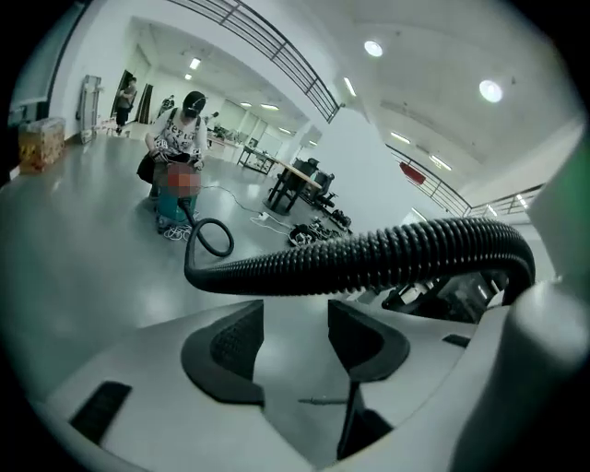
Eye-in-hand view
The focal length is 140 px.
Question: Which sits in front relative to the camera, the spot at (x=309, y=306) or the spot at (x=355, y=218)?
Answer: the spot at (x=309, y=306)

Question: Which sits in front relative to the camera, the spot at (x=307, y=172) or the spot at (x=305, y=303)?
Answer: the spot at (x=305, y=303)

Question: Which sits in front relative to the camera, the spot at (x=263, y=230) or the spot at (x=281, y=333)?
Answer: the spot at (x=281, y=333)

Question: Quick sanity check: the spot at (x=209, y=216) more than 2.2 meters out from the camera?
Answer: no

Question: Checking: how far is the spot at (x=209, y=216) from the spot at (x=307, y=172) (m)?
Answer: 2.48 meters

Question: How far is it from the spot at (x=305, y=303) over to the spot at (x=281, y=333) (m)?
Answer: 0.38 meters

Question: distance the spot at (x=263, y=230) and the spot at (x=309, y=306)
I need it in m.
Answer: 1.04 meters

